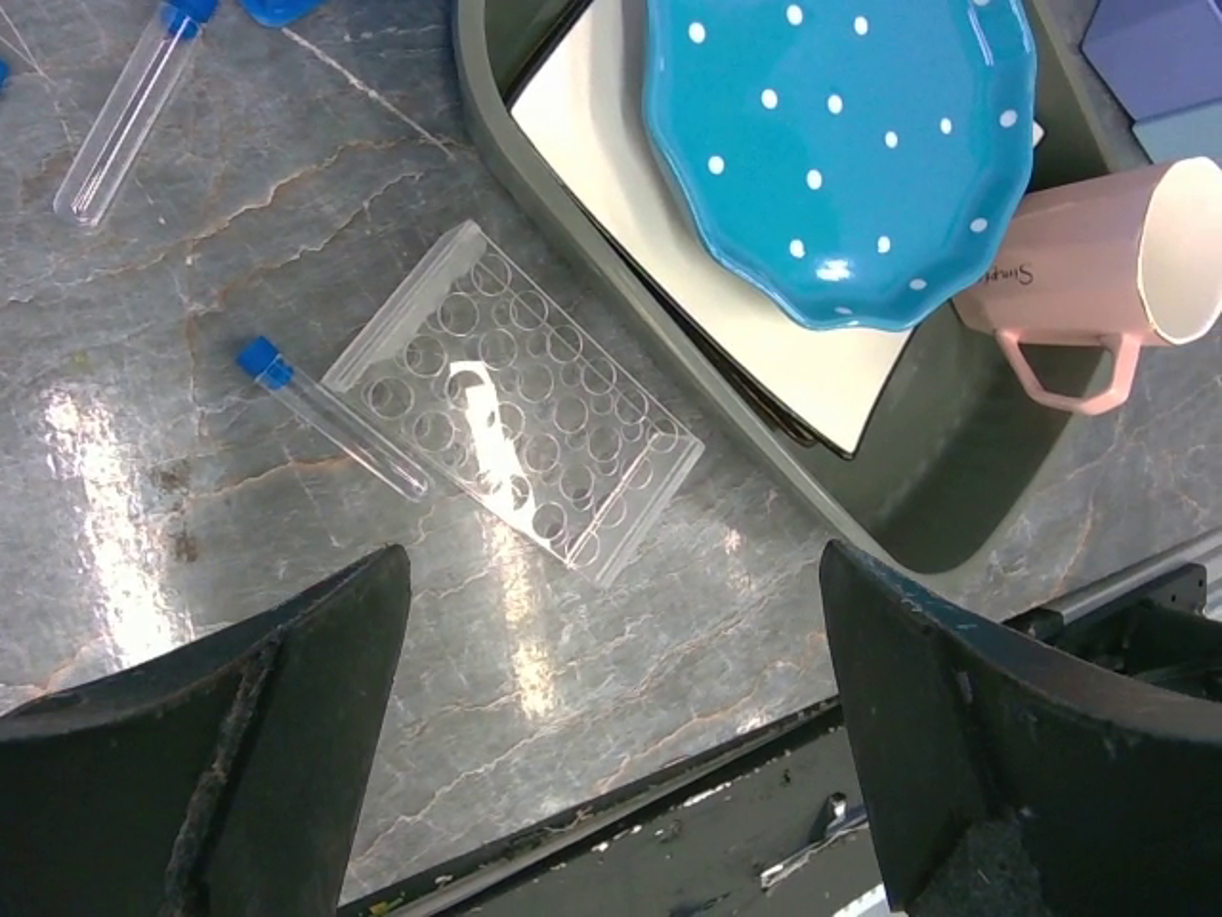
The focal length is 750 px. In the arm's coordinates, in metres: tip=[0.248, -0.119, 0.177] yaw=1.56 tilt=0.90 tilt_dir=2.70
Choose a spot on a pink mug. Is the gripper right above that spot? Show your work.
Pink mug: at (1110, 262)
Spot straight below the gripper: (424, 475)
Offset right in the image ≈ 0.281 m
Offset up in the image ≈ 0.090 m
Image right, in the arm's axes = (cos(yaw), sin(yaw)) = (cos(1.56), sin(1.56)) = (0.011, 1.000)
Image up, in the arm's axes = (-sin(yaw), cos(yaw)) = (-1.000, 0.011)
Move = offset right · image right + offset up · image up = 0.281 · (0.011, 1.000) + 0.090 · (-1.000, 0.011) = (-0.087, 0.282) m
New position = tip + move = (0.248, -0.119) + (-0.087, 0.282) = (0.161, 0.163) m
Distance to move = √((-0.087)² + 0.282²) = 0.295 m
Lined up (within 0.02 m)? 0.295 ≥ 0.02, so no
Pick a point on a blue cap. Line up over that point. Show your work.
Blue cap: at (260, 358)
Spot straight below the gripper: (424, 475)
Offset right in the image ≈ -0.057 m
Offset up in the image ≈ 0.045 m
Image right, in the arm's axes = (cos(yaw), sin(yaw)) = (cos(1.56), sin(1.56)) = (0.011, 1.000)
Image up, in the arm's axes = (-sin(yaw), cos(yaw)) = (-1.000, 0.011)
Move = offset right · image right + offset up · image up = -0.057 · (0.011, 1.000) + 0.045 · (-1.000, 0.011) = (-0.046, -0.057) m
New position = tip + move = (0.248, -0.119) + (-0.046, -0.057) = (0.202, -0.176) m
Distance to move = √((-0.046)² + (-0.057)²) = 0.073 m
Lined up already (within 0.02 m)? 0.073 ≥ 0.02, so no
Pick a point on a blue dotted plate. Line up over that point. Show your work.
Blue dotted plate: at (842, 142)
Spot straight below the gripper: (424, 475)
Offset right in the image ≈ 0.166 m
Offset up in the image ≈ 0.138 m
Image right, in the arm's axes = (cos(yaw), sin(yaw)) = (cos(1.56), sin(1.56)) = (0.011, 1.000)
Image up, in the arm's axes = (-sin(yaw), cos(yaw)) = (-1.000, 0.011)
Move = offset right · image right + offset up · image up = 0.166 · (0.011, 1.000) + 0.138 · (-1.000, 0.011) = (-0.136, 0.168) m
New position = tip + move = (0.248, -0.119) + (-0.136, 0.168) = (0.112, 0.049) m
Distance to move = √((-0.136)² + 0.168²) = 0.216 m
Lined up already (within 0.02 m)? 0.216 ≥ 0.02, so no
